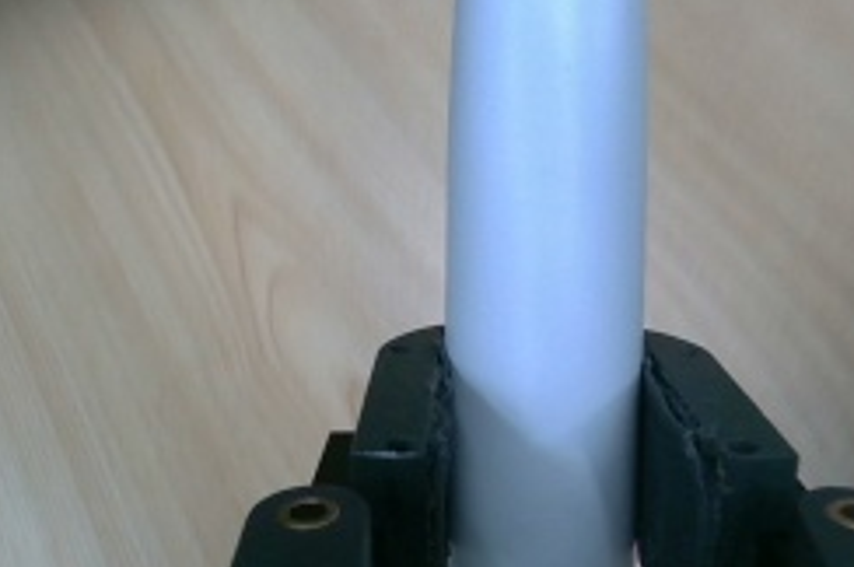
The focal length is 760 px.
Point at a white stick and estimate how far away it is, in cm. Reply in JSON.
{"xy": [551, 33], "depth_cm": 8.3}
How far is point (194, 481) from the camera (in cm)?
19.7
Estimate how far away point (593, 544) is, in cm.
9.0
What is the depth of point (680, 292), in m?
0.204
